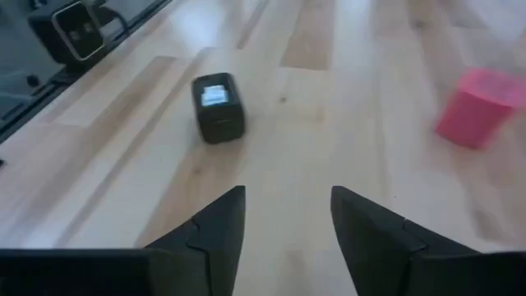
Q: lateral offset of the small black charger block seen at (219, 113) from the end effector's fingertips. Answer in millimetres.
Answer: left 40 millimeters
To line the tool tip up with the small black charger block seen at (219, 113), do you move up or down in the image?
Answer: up
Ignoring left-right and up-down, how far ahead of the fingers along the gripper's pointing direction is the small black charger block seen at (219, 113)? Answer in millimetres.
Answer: 77 millimeters
